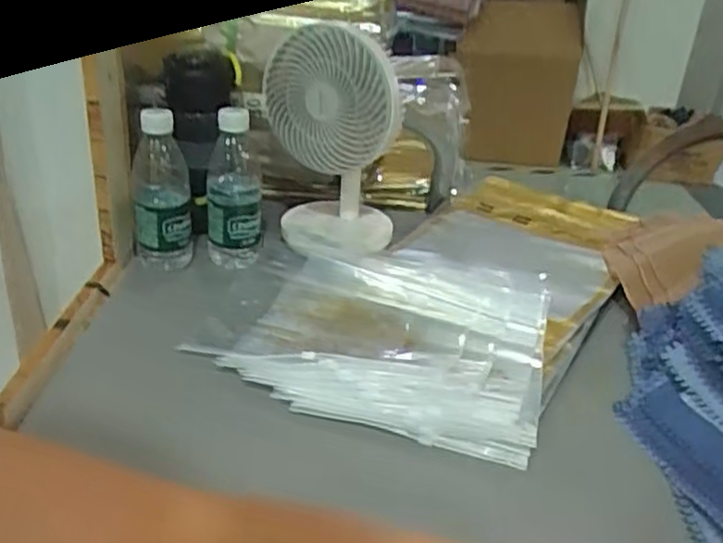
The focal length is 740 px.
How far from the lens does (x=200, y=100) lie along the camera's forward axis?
0.78 meters

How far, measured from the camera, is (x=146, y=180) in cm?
80.5

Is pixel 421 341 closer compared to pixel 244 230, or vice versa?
pixel 421 341

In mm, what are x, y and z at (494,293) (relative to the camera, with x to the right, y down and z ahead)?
(135, 22, 748)

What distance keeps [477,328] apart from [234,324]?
0.770 feet

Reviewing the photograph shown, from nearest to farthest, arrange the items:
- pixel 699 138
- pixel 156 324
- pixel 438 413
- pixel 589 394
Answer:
pixel 438 413
pixel 589 394
pixel 156 324
pixel 699 138

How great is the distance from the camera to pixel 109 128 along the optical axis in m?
0.79

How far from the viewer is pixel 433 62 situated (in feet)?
4.82

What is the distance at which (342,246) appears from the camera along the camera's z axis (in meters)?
0.82

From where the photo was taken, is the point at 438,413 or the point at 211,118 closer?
the point at 438,413

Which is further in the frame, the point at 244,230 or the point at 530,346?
the point at 244,230

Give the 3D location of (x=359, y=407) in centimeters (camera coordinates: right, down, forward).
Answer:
(-0.2, 11.1, 60.2)

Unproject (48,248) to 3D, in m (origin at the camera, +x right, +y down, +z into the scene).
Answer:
(-0.369, -0.027, 0.869)

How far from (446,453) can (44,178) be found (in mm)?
540

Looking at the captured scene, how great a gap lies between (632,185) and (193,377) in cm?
66.3

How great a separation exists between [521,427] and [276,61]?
450mm

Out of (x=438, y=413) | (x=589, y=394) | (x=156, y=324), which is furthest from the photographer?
(x=156, y=324)

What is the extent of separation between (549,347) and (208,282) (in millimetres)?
378

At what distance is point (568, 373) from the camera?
0.68m

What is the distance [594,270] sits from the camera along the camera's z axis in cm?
83.2

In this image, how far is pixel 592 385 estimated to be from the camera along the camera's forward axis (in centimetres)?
67.3

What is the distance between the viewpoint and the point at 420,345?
67.8 cm

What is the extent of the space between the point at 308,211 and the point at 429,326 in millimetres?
250
